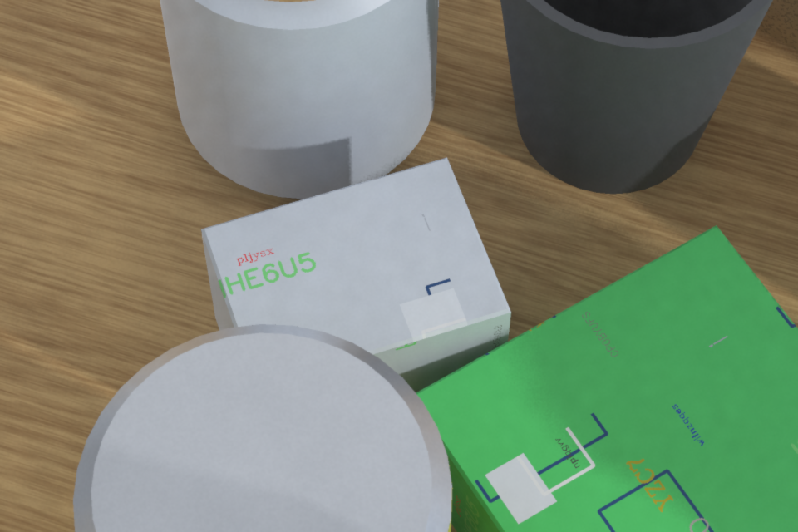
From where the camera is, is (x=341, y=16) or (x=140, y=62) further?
(x=140, y=62)

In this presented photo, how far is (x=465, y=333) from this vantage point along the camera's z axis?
0.485 meters

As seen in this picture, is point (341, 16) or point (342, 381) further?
point (341, 16)

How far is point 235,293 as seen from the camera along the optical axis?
48.4 centimetres

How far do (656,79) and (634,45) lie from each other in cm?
1.8

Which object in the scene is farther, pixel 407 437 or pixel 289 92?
pixel 289 92

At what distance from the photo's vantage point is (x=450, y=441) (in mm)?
478

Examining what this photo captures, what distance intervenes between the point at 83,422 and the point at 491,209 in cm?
12.3

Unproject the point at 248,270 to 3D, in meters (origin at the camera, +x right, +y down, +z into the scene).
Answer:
(-0.036, 0.001, 0.487)

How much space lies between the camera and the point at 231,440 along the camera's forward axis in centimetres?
40.0

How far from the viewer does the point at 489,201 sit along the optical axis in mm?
553

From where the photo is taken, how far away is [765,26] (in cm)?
57.8

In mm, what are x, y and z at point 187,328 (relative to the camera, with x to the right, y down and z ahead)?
(-55, 16, 534)

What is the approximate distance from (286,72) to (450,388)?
0.282 ft

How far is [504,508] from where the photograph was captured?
1.543 feet

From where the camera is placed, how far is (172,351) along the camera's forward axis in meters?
0.412

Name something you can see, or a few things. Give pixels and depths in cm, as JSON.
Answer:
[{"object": "box", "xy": [367, 272], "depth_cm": 48.7}]

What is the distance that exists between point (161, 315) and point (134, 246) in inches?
0.88
